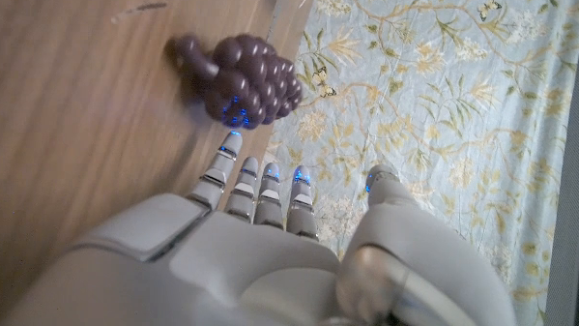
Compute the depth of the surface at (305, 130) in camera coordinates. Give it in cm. about 56.9 cm
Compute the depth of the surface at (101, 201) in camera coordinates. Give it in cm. about 11.6 cm
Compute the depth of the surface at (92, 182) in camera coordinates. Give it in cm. about 10.8 cm
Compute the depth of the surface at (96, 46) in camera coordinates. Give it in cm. about 9.4 cm
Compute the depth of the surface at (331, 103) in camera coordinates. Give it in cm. about 58.5 cm
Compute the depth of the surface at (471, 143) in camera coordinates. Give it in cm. about 58.5 cm
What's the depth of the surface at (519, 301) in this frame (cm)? about 51.7 cm
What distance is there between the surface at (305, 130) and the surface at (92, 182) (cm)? about 49.0 cm
